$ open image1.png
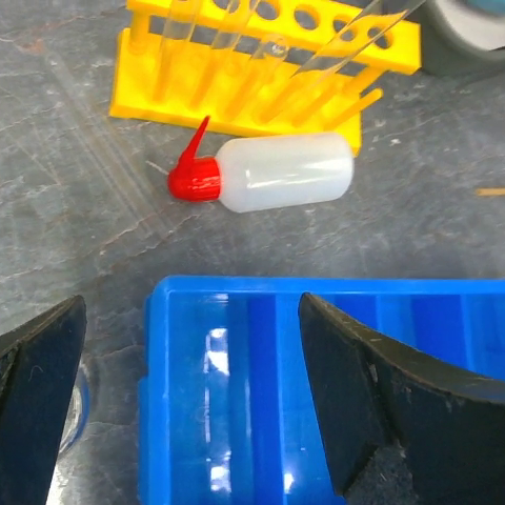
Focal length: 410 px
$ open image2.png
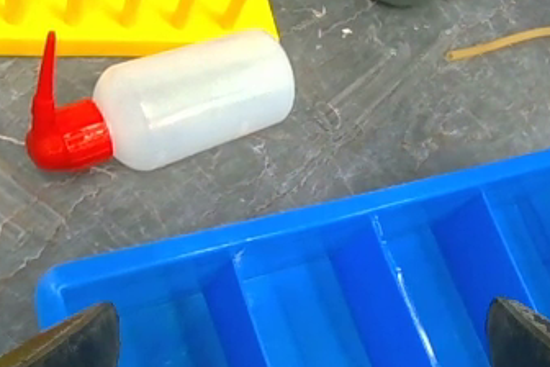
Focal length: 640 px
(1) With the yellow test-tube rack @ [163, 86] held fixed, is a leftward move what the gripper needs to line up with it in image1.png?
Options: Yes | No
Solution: Yes
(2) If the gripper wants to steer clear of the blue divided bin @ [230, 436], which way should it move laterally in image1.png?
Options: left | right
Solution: left
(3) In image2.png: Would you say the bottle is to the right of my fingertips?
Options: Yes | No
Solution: No
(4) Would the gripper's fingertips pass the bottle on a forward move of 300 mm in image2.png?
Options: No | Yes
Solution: Yes
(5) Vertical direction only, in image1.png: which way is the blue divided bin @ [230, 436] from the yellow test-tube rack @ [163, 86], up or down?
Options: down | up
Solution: down
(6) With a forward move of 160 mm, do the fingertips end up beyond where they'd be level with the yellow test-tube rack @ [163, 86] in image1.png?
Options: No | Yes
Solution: No
